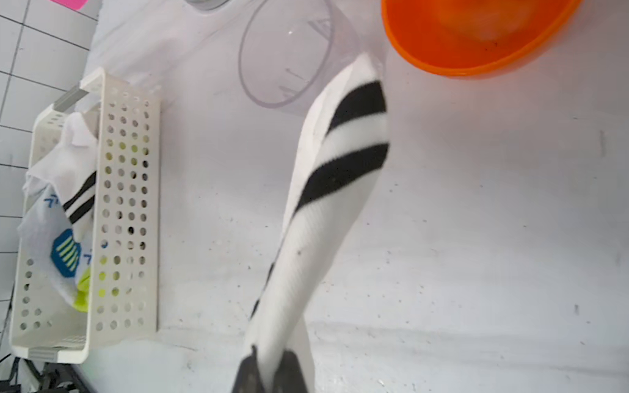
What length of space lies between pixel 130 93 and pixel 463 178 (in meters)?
0.38

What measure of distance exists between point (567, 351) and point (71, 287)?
45.6cm

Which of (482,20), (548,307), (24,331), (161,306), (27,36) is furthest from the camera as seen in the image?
(27,36)

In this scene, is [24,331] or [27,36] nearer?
[24,331]

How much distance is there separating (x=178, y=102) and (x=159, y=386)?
0.30 m

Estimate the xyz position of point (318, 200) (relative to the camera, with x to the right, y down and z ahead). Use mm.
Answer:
(0, 0, 97)

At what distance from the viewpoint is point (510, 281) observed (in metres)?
0.27

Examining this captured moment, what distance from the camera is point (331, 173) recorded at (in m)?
0.10

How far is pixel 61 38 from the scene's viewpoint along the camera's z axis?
2.194 feet

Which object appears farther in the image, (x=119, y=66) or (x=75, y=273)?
(x=119, y=66)

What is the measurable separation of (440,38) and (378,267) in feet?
0.51

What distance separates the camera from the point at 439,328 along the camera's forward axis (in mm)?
286

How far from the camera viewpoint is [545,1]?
24.7cm

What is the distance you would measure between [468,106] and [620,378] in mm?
157

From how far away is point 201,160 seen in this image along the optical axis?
1.452 feet

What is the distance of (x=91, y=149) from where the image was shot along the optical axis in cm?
45.1

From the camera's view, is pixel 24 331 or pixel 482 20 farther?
pixel 24 331

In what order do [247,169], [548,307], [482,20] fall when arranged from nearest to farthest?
[548,307] → [482,20] → [247,169]

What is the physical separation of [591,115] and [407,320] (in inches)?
6.35

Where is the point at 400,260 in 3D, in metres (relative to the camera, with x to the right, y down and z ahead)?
(0.058, 0.040, 0.304)

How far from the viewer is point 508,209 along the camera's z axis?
0.880 feet

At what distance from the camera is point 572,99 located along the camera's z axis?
0.25 meters

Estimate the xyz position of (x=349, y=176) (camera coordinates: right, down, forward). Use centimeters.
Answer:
(0.8, -0.5, 9.7)
